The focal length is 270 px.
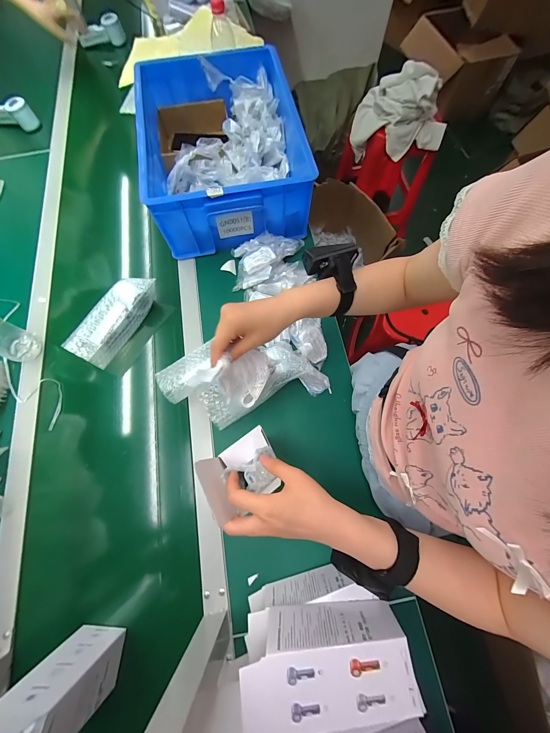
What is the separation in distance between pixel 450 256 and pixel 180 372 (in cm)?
42.2

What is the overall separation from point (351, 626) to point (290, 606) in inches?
3.31

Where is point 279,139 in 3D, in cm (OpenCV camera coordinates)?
(1.1, -55.7, 66.3)

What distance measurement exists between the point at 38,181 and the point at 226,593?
119.4 centimetres

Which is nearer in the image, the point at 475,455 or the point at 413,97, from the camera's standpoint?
the point at 475,455

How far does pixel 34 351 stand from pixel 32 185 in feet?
2.01

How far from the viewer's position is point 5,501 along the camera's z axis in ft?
1.57

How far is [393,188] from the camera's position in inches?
57.13

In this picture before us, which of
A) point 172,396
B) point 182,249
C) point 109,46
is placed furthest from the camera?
point 109,46

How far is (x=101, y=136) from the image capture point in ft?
3.64

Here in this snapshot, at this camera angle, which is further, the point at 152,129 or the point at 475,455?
the point at 152,129

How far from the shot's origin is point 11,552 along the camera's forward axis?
0.47 metres

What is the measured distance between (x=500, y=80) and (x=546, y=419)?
2.52 meters

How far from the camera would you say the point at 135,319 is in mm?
588

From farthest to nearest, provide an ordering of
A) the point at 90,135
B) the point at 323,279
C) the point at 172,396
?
the point at 90,135 > the point at 172,396 > the point at 323,279

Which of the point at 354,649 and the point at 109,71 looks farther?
the point at 109,71

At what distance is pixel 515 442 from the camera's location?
0.18 metres

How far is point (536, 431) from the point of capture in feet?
0.55

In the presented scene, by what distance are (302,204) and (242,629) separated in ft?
2.62

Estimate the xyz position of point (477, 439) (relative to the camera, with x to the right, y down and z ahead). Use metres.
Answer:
(0.155, 0.056, 0.209)

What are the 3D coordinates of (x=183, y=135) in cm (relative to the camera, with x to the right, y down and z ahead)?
(-26.9, -67.4, 79.1)

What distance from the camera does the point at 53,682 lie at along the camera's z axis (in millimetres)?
327

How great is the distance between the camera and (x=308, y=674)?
30.4cm
